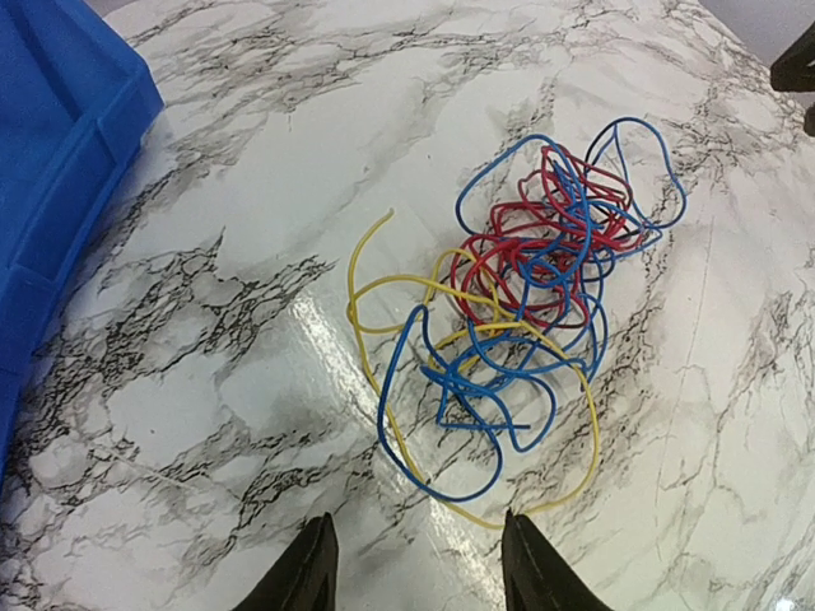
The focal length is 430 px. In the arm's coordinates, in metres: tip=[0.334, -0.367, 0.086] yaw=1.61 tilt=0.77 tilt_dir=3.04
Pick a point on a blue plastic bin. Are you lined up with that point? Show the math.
Blue plastic bin: pixel (80, 102)
Spot straight below the gripper: (396, 504)
Gap right in the picture: about -0.181 m
Gap up in the picture: about 0.187 m
Picture right, in the arm's axes = (cos(yaw), sin(yaw)) = (cos(1.61), sin(1.61)) = (-0.039, 0.999)
Picture up, in the arm's axes = (-sin(yaw), cos(yaw)) = (-0.999, -0.039)
Move = gap right * picture right + gap up * picture up = -0.181 * (-0.039, 0.999) + 0.187 * (-0.999, -0.039) = (-0.180, -0.188) m
Goal = tip + move = (0.334, -0.367) + (-0.180, -0.188) = (0.154, -0.555) m
Distance to move = sqrt((-0.180)^2 + (-0.188)^2) = 0.260 m
Lined up (within 0.02 m)? 0.260 >= 0.02, so no
